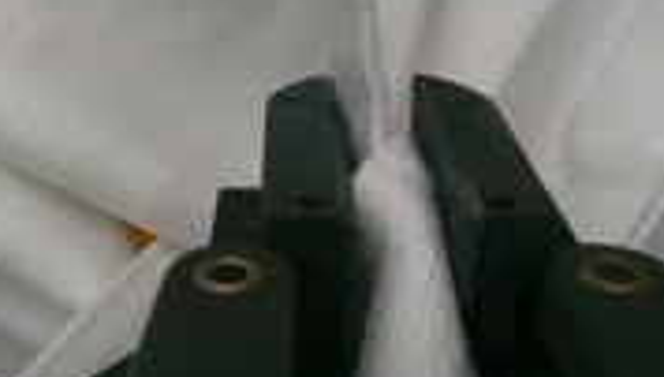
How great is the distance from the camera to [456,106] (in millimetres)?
98

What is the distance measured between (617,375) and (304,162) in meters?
0.038

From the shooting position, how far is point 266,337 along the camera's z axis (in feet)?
0.214

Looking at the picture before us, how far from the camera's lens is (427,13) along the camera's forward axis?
0.566 ft

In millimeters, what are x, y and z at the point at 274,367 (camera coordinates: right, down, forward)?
(-4, 13, 62)

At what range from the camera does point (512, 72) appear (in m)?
0.163

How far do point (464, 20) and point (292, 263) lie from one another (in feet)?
0.331

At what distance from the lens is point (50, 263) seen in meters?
0.127

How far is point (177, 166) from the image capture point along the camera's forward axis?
0.123m

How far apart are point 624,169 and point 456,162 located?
0.083 meters

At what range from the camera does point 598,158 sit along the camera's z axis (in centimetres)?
15.9

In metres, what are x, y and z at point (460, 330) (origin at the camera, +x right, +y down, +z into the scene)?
(0.013, 0.014, 0.083)

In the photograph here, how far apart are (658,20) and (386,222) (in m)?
0.105

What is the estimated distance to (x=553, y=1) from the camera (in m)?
0.165

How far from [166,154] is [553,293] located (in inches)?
2.78

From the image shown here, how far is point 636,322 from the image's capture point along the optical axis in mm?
67

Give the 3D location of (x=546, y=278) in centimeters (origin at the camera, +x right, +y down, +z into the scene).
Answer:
(1.9, 0.8, 7.3)
